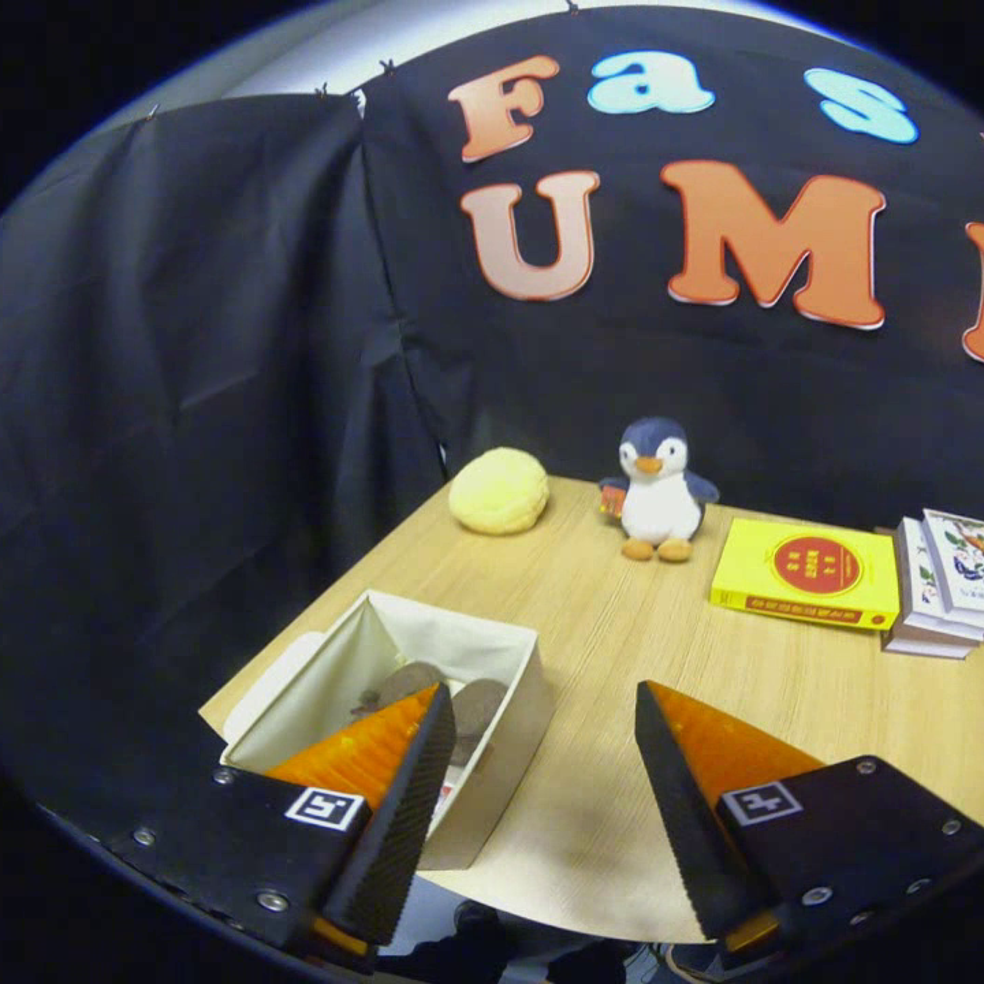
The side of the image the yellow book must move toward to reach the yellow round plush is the left.
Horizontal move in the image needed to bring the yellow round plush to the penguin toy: right.
